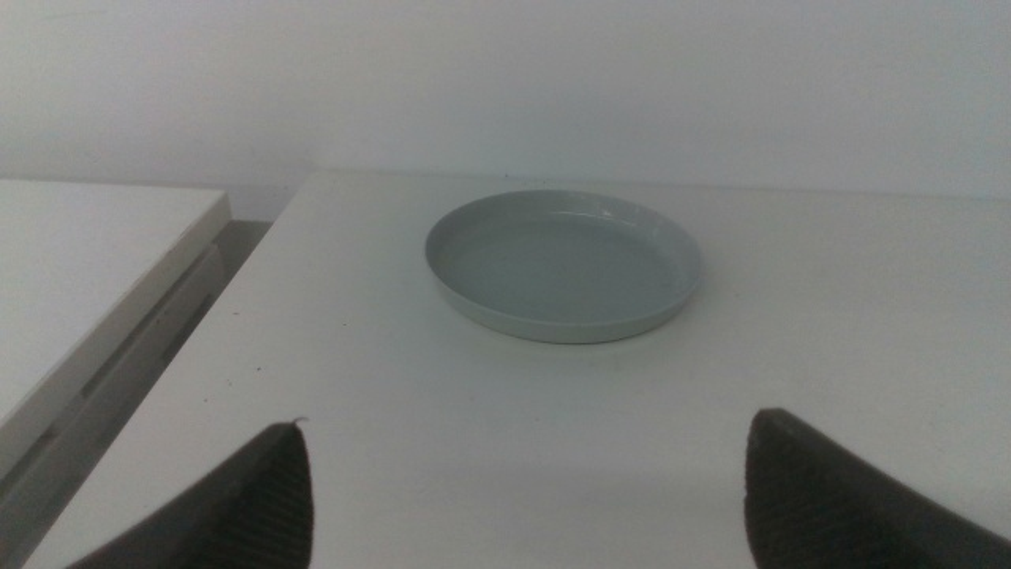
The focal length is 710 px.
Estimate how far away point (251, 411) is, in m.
0.356
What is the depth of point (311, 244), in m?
0.507
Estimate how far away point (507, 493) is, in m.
0.316
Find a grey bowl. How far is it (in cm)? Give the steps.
Position in the image: (563, 266)
Edge pixels: (430, 266), (700, 266)
Size in the image = 700 - 430 = 270 px
Physical size ≈ 17.6 cm
Depth = focal length · physical size / size in the image = 710 · 17.6 / 270 = 46.3 cm
